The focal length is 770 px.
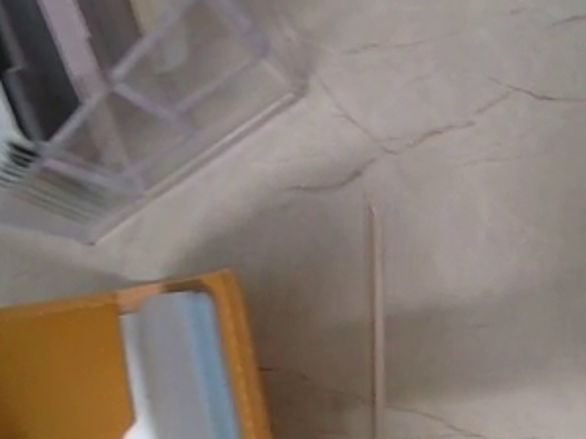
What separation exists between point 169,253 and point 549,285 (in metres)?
0.11

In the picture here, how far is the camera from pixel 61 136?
0.588 ft

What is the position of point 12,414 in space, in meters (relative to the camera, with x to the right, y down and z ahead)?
(-0.082, 0.057, 0.229)

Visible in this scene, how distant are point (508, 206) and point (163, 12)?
0.284 feet

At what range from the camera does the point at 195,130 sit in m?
0.22

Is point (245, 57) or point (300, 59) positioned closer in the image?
point (245, 57)

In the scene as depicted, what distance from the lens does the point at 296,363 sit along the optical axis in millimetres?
211

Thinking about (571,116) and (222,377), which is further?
(222,377)

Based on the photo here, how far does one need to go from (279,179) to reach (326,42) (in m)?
0.04

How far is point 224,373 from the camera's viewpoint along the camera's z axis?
20.9 cm

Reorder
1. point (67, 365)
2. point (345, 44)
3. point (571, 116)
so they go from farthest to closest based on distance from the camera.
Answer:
1. point (67, 365)
2. point (345, 44)
3. point (571, 116)

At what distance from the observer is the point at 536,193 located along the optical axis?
174mm

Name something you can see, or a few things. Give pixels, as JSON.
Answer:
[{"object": "clear stand", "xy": [126, 108]}]

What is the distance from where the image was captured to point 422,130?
189mm

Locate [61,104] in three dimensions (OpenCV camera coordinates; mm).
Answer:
(-56, -28, 197)

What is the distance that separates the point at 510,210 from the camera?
0.18 m

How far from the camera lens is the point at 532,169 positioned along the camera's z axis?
0.17 meters

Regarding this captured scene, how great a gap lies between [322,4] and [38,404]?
0.14 metres
